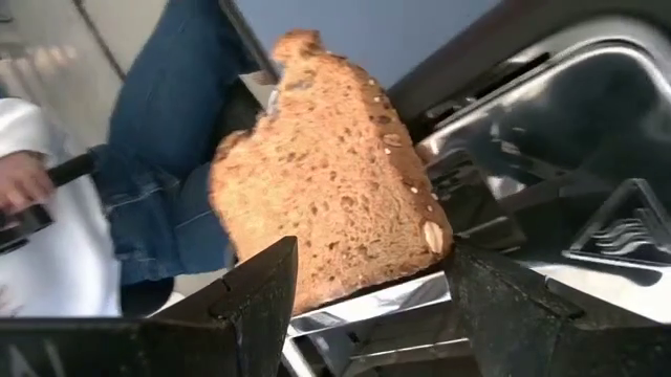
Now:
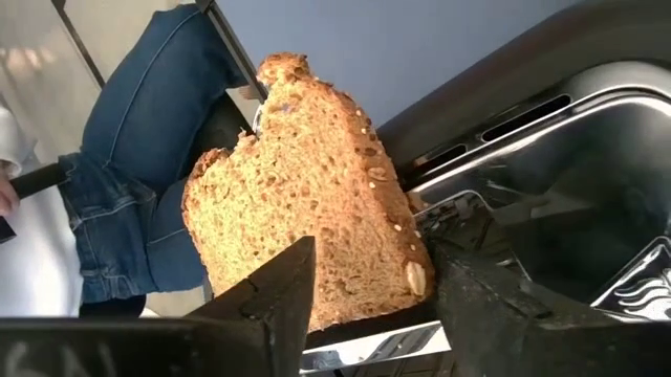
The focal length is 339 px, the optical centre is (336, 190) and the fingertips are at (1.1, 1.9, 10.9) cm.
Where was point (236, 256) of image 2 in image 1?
[262, 231]
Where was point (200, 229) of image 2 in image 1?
[227, 209]
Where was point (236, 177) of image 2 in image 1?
[258, 156]
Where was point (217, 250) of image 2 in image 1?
[244, 228]
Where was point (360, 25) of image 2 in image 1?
out of view
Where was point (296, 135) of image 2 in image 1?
[312, 110]
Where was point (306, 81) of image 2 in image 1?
[319, 55]
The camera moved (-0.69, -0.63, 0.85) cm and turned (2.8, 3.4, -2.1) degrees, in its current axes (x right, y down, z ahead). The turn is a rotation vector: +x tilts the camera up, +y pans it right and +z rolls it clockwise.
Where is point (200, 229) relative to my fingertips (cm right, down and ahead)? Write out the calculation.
Same point in image 1: (227, 209)
Lens distortion: small
Corrected for the turn = (227, 209) rotated by (-2.8, -3.4, 2.1) degrees = (203, 222)
Disparity in y = 222 - 229 = -7 px, too small to triangulate
Depth ≈ 14.6 cm
Right of the camera = (x - centre x) · depth / focal length = (200 - 336) · 14.6 / 339 = -5.9 cm
Down from the camera = (y - centre y) · depth / focal length = (229 - 190) · 14.6 / 339 = 1.7 cm
From the fingertips = (right, down, depth) - fingertips = (-5.9, 1.7, 14.6) - (1.1, 1.9, 10.9) = (-7.0, -0.2, 3.7) cm
Between the fingers? no
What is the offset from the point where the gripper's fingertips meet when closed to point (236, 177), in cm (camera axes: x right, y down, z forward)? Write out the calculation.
Same point in image 1: (258, 156)
Lens distortion: small
Corrected for the turn = (258, 156) rotated by (-2.8, -3.4, 2.1) degrees = (238, 169)
Disparity in y = 169 - 177 = -8 px, too small to triangulate
Depth ≈ 13.2 cm
Right of the camera = (x - centre x) · depth / focal length = (236 - 336) · 13.2 / 339 = -3.9 cm
Down from the camera = (y - centre y) · depth / focal length = (177 - 190) · 13.2 / 339 = -0.5 cm
From the fingertips = (right, down, depth) - fingertips = (-3.9, -0.5, 13.2) - (1.1, 1.9, 10.9) = (-5.0, -2.4, 2.3) cm
Between the fingers? no
